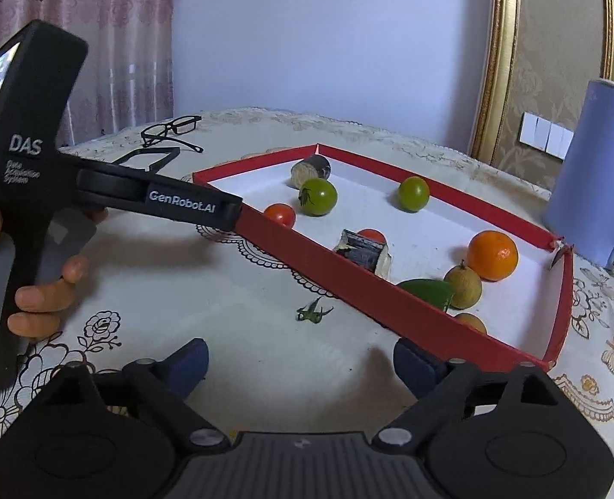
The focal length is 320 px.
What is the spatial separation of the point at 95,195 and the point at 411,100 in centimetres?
98.4

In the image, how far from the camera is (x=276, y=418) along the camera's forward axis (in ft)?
0.425

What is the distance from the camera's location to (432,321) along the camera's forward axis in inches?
6.02

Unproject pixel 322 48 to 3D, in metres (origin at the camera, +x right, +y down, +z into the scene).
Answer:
(0.053, -0.669, 0.920)

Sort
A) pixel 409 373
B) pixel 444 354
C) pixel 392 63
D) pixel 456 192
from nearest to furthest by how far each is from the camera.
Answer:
pixel 409 373, pixel 444 354, pixel 456 192, pixel 392 63

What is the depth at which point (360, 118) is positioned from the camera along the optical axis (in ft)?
3.235

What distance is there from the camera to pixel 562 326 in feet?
0.480

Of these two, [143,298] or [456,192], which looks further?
[456,192]

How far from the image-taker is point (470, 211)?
29.7cm

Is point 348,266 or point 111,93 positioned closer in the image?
point 348,266

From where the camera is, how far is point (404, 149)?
56.0 cm

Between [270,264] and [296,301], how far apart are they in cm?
4.3

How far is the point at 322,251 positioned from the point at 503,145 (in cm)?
83.2

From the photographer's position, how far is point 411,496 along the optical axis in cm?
3.8

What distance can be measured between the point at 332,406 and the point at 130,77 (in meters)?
1.415

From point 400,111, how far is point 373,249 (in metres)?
0.889

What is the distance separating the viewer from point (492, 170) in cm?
54.7

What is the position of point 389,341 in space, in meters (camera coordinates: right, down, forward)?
(0.047, 0.052, 0.174)

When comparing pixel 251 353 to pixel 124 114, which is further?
pixel 124 114

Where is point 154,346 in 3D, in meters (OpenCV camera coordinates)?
(-0.084, 0.053, 0.157)

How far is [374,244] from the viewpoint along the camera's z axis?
19.5 cm

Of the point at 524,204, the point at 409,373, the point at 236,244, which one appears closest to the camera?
the point at 409,373

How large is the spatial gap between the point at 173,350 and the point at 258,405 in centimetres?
5.7
